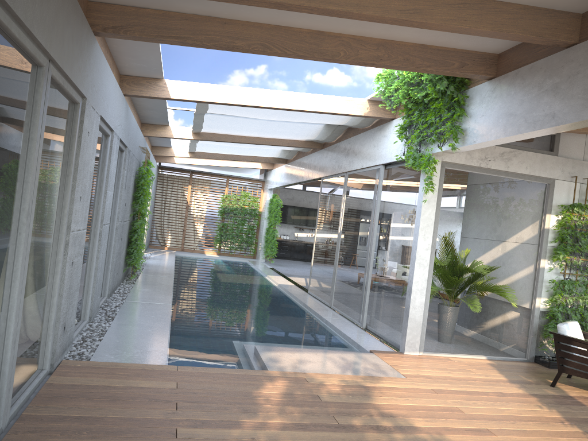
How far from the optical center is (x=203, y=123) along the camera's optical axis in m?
10.3

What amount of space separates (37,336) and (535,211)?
6.48 meters

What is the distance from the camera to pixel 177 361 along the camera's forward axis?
560 centimetres

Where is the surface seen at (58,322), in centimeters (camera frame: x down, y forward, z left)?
(92, 458, 212)

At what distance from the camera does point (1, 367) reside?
331 cm

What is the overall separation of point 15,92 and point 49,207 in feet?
4.22

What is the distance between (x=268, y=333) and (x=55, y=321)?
138 inches

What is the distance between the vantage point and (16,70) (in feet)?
9.57

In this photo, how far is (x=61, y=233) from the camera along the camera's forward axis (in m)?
4.49

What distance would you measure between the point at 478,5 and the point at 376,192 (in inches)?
179

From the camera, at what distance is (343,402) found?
15.2 feet

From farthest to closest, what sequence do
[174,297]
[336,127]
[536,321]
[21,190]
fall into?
[336,127] → [174,297] → [536,321] → [21,190]

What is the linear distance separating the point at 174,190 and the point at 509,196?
14741 mm

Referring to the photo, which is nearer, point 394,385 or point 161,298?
point 394,385

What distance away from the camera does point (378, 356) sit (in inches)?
257

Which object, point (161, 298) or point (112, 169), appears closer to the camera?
point (112, 169)

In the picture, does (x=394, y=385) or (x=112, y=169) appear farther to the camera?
(x=112, y=169)

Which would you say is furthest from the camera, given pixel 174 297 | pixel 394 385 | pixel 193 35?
pixel 174 297

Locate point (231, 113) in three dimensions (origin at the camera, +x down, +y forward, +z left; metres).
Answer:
(-1.85, 8.78, 1.08)

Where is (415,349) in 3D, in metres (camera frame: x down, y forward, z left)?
(1.74, 6.88, -1.64)

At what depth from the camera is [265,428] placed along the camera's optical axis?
152 inches

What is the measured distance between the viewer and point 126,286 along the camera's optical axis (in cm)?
972

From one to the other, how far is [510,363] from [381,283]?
2151 mm
